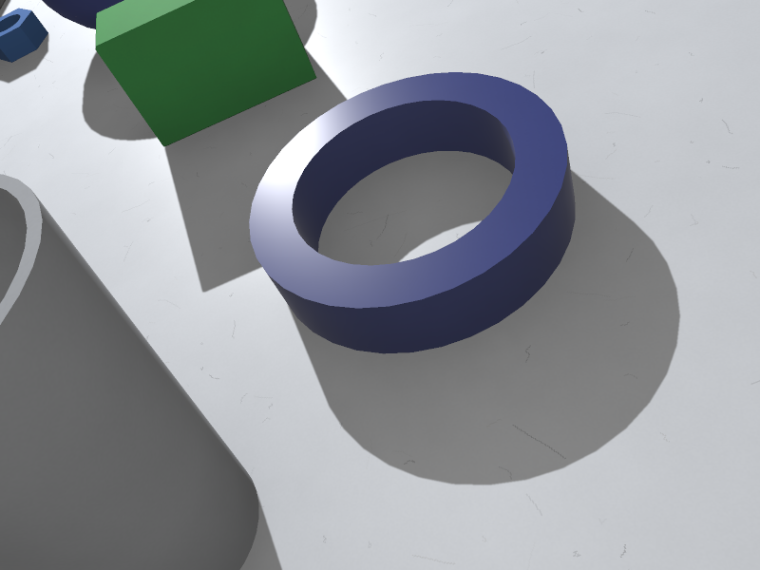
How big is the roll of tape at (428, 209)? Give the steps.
Real size: about 10.0 cm
Edge pixels: (262, 265), (569, 163)
Size in pixels = sqrt((569 - 262)^2 + (265 - 163)^2) = 324 px
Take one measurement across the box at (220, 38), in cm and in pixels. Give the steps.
Real size: about 7.9 cm
Edge pixels: (120, 84), (286, 9)
Size in pixels = sqrt((286 - 120)^2 + (84 - 9)^2) = 182 px
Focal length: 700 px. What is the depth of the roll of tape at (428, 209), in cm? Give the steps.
Depth = focal length * real size / size in pixels = 700 * 10.0 / 324 = 21.6 cm
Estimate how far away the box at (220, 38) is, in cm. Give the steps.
Depth = focal length * real size / size in pixels = 700 * 7.9 / 182 = 30.4 cm
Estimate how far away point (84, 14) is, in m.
0.381
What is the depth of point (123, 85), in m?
0.307
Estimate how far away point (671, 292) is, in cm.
20.0
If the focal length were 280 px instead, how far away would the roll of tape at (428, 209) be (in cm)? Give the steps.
Depth = focal length * real size / size in pixels = 280 * 10.0 / 324 = 8.6 cm
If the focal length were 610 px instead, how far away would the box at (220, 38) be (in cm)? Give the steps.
Depth = focal length * real size / size in pixels = 610 * 7.9 / 182 = 26.5 cm
